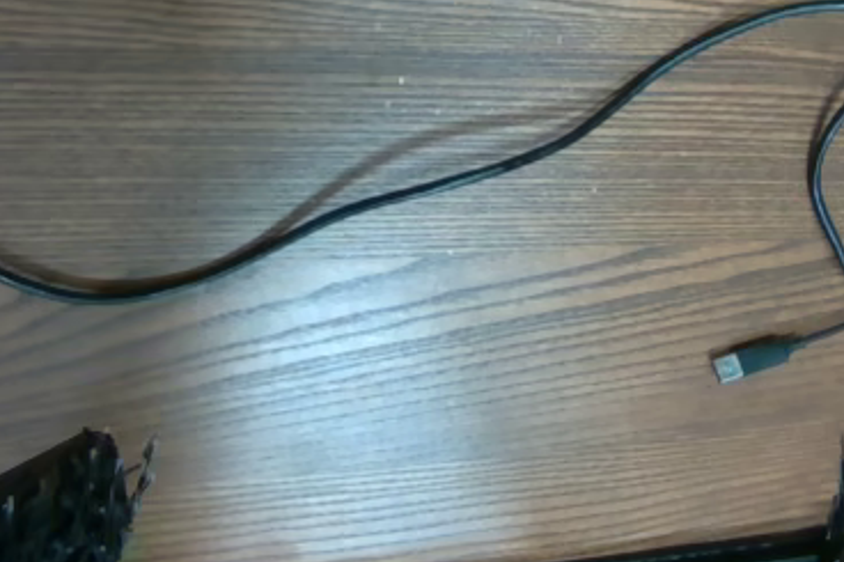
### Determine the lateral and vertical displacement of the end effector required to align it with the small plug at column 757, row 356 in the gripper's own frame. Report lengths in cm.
right: 13.7 and down: 16.4

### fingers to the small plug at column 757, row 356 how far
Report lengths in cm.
32.3

